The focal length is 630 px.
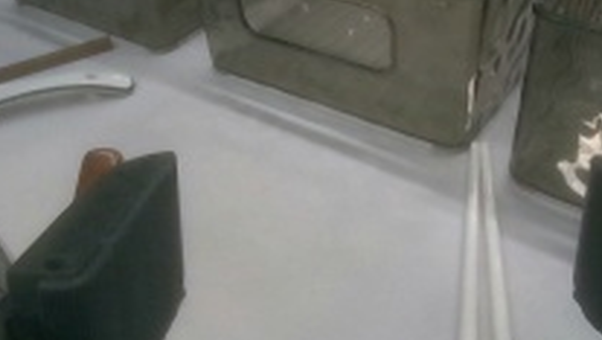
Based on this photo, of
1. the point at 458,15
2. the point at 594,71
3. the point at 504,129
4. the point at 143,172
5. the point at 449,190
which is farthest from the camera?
the point at 504,129

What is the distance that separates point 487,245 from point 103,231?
185 millimetres

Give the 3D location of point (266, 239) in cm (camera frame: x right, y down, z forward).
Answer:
(-1.3, 2.7, 24.7)

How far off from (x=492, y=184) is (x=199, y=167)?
0.416 ft

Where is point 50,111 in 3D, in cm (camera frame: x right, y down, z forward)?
(-12.8, -3.0, 32.6)

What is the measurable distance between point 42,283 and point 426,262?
18.2 centimetres

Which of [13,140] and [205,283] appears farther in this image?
[13,140]

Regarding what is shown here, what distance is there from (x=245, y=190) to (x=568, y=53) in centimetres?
13.8

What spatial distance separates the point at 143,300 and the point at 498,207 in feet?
0.631

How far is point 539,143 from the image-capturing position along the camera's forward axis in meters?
0.234

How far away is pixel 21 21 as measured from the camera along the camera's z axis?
15.98 inches

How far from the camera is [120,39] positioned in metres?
0.376

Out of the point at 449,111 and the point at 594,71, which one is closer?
the point at 594,71

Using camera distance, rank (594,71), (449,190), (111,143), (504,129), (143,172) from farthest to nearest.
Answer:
(111,143)
(504,129)
(449,190)
(594,71)
(143,172)

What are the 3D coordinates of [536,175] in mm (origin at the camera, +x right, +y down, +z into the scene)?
(92, 2, 245)

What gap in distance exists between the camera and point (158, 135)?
0.305m

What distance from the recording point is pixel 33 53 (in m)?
0.375

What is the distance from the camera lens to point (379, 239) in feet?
0.793

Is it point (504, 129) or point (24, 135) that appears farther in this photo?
point (24, 135)

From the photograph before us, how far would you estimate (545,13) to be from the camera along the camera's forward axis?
0.665ft

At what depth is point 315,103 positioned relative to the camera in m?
0.310

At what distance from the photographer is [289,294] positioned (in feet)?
0.743

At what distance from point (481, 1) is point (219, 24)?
14.0 cm
